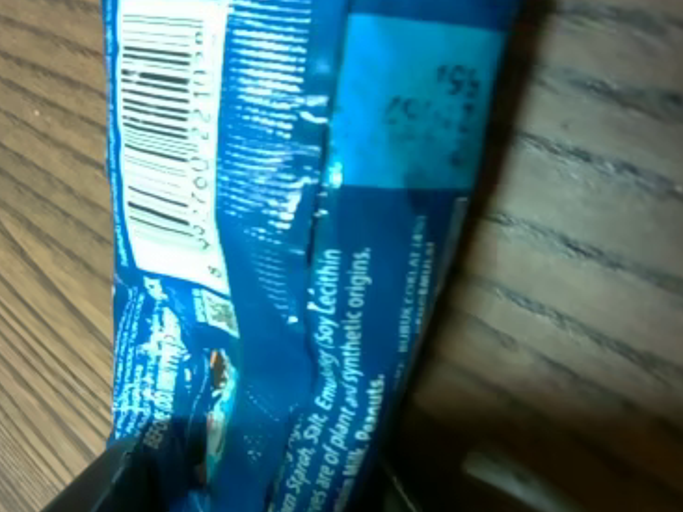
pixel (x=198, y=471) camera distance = 8.3 centimetres
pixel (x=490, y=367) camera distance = 8.8 centimetres
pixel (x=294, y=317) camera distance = 7.4 centimetres
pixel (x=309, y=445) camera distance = 7.9 centimetres
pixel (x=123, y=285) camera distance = 8.4 centimetres
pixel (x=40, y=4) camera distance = 11.9 centimetres
